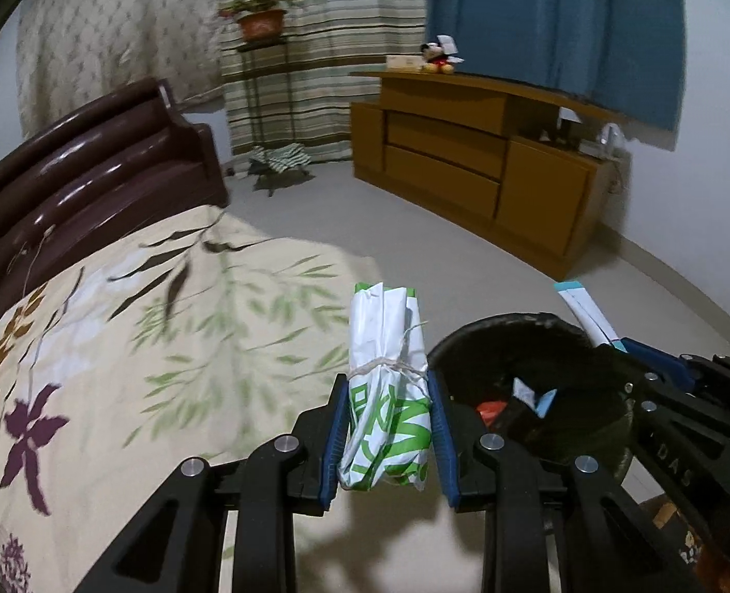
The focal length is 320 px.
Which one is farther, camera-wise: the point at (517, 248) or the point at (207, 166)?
the point at (207, 166)
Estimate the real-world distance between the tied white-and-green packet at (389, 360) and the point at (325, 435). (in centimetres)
3.4 cm
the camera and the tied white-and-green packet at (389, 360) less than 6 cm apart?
no
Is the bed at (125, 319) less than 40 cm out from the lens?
yes
